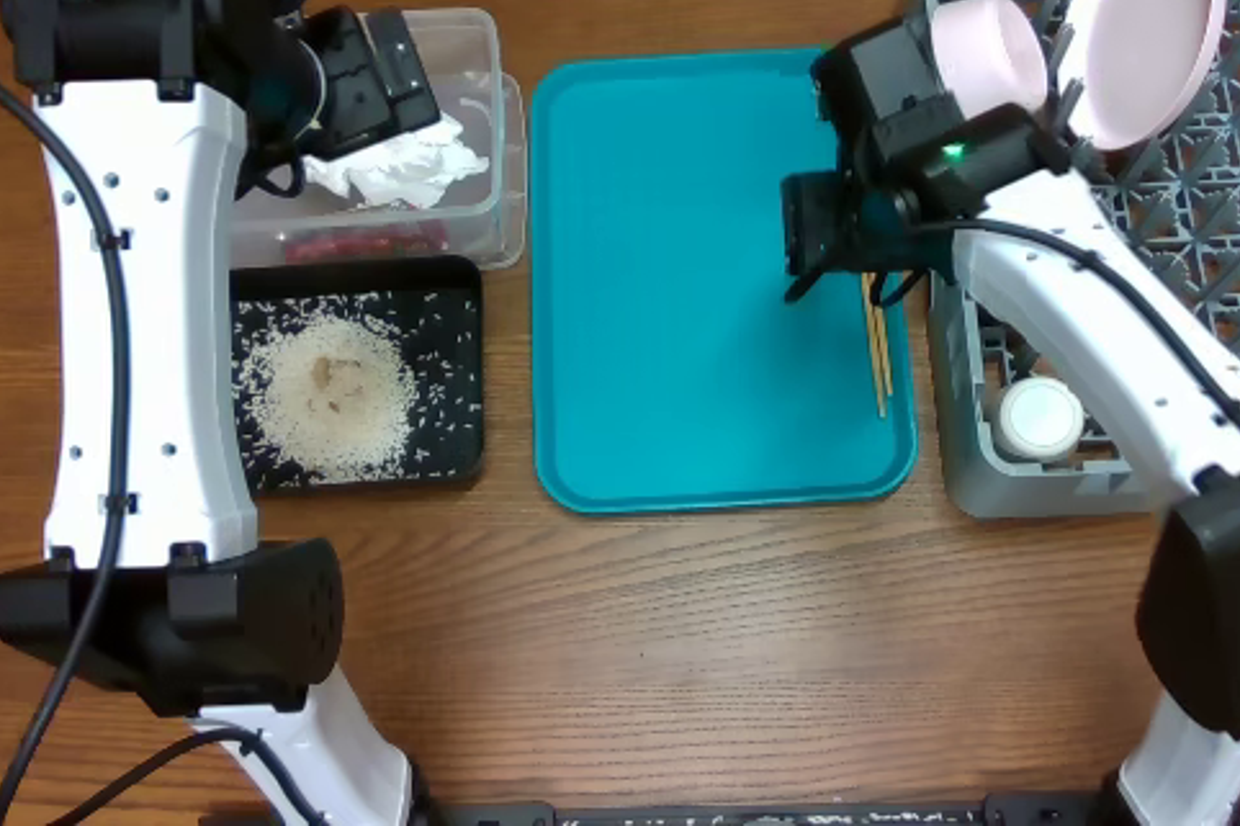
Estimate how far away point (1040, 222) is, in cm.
54.2
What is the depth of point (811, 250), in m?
0.749
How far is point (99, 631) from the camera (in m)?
0.473
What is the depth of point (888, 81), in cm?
62.8
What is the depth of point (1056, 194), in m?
0.550
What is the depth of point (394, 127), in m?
0.620
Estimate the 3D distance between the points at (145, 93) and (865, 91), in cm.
36.1
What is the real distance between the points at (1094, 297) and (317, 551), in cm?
35.3
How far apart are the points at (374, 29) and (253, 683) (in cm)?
34.8
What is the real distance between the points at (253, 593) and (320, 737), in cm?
16.4
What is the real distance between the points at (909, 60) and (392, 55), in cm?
27.8
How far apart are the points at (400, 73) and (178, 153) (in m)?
0.219
